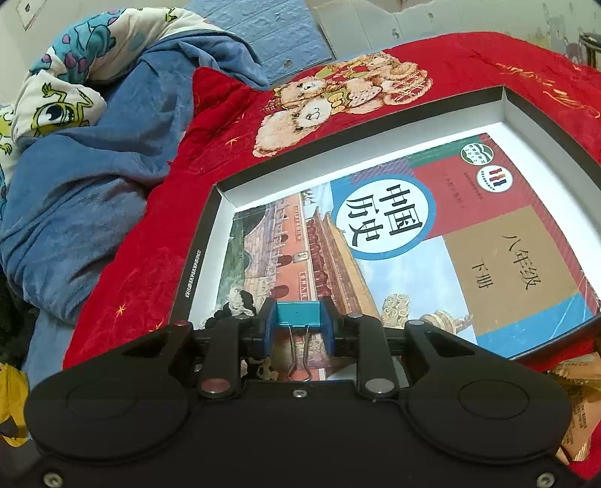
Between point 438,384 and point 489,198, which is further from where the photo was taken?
point 489,198

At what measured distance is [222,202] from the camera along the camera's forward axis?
0.936ft

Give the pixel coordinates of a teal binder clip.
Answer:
(299, 315)

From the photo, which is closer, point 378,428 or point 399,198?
point 378,428

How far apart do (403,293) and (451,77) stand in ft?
1.114

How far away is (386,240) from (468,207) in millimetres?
65

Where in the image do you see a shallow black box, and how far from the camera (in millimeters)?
(195, 259), 230 millimeters

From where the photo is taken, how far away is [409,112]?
22.1cm

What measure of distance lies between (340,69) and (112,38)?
20.79 inches

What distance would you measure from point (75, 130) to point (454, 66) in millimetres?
684

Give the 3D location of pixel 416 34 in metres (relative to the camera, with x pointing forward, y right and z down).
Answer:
(0.669, 0.379, -0.649)

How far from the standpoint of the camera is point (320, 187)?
253 mm

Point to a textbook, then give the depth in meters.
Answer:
[432, 240], 0.167 meters

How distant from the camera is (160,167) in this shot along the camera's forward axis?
0.517 metres

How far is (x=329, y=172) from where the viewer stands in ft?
0.852

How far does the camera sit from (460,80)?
11.55 inches

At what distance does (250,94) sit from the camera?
574 millimetres

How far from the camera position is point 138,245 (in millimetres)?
351

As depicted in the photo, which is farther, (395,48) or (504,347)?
(395,48)

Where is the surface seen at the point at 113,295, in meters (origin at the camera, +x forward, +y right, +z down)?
(0.299, -0.239, 0.076)
